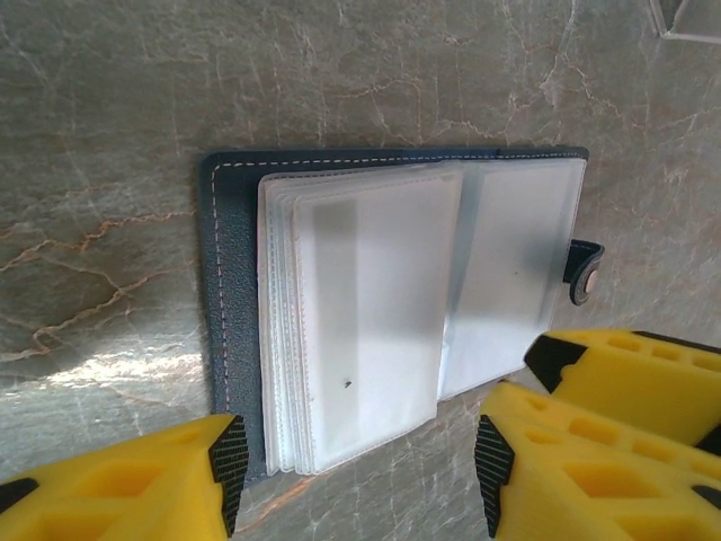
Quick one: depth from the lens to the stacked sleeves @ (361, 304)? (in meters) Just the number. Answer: 0.133
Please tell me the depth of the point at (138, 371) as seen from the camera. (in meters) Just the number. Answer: 0.112
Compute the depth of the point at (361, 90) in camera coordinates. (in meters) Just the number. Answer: 0.120
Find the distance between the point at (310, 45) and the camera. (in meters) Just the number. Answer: 0.108
